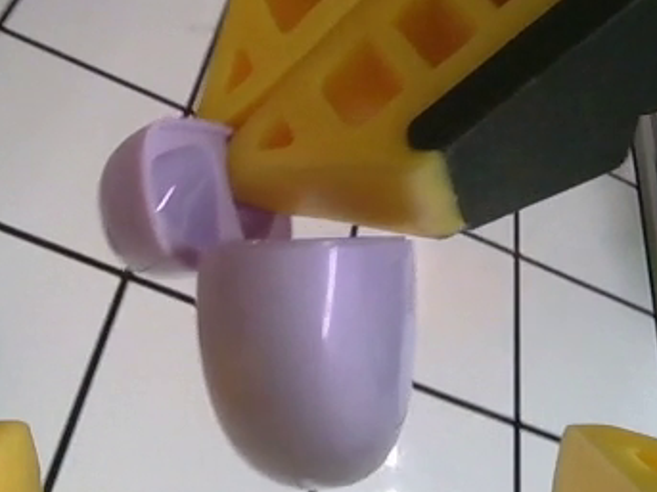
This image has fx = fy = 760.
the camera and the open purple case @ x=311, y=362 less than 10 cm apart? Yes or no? Yes
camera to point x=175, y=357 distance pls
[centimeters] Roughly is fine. 32 cm
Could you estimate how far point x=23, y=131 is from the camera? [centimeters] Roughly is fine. 33 cm
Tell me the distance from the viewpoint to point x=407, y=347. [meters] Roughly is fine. 0.10 m
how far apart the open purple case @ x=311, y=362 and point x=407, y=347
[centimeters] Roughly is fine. 2 cm
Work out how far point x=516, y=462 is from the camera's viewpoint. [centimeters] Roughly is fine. 37 cm
